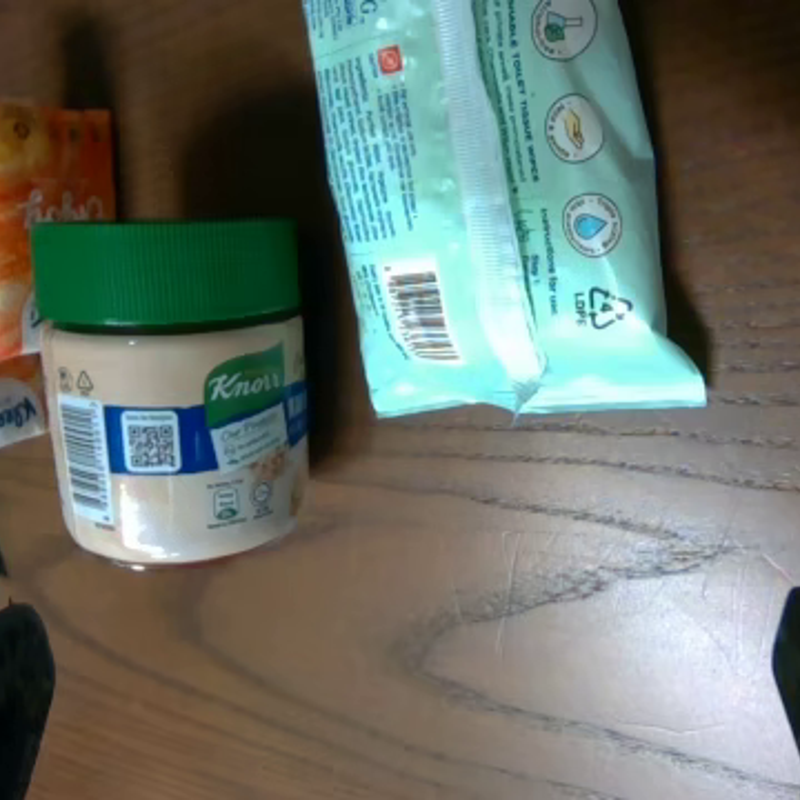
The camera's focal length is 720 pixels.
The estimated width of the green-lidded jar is 58 mm.
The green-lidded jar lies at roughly 159 mm from the camera.
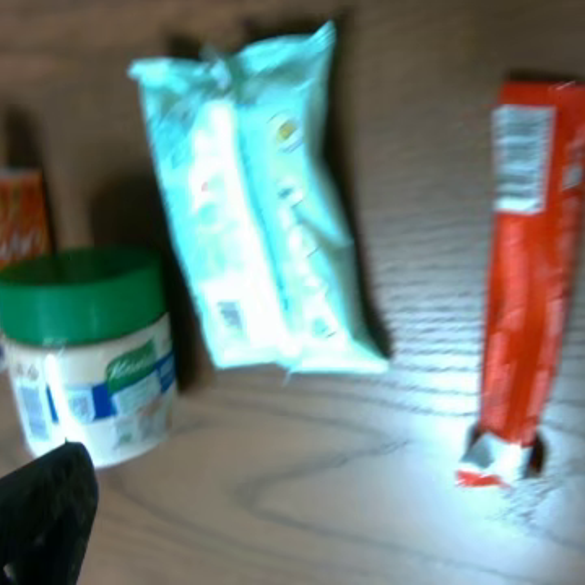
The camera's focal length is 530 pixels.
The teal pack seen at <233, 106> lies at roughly 180 mm from the camera.
